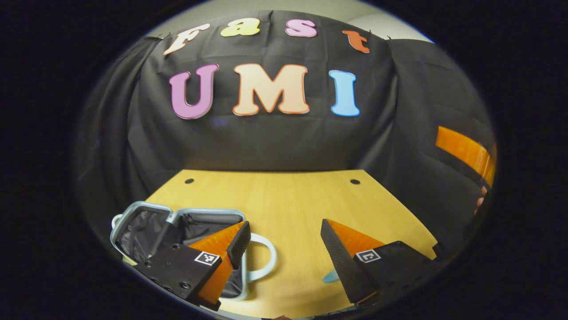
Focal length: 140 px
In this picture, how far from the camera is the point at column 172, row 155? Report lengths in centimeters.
It's about 62.5 centimeters away.
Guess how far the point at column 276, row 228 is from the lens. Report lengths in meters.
I'd estimate 0.353 meters.
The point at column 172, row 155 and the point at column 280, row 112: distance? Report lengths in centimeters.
It comes to 64.5 centimeters.
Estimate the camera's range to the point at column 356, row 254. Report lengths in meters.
Around 0.065 meters.
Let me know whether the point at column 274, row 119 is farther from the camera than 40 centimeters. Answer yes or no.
Yes
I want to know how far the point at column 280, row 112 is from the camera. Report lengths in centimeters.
Looks like 57.3 centimeters.
